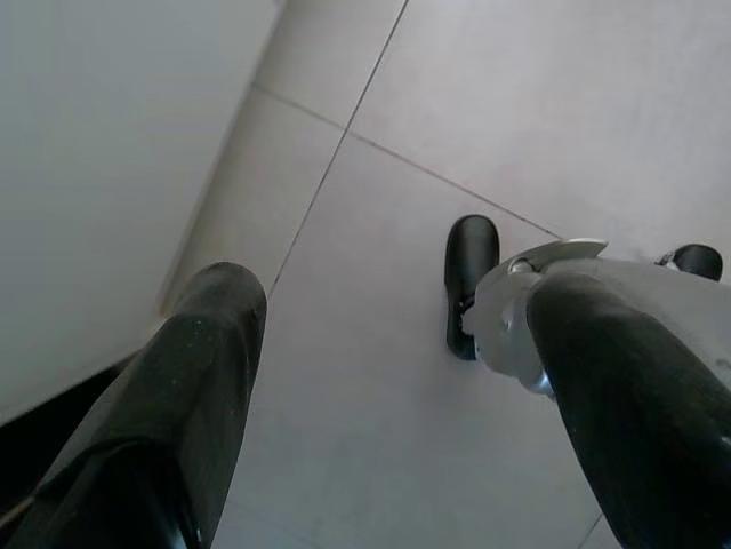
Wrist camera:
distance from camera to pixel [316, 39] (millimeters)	582
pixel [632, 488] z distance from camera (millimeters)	66
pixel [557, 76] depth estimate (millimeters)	586
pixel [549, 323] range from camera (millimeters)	92
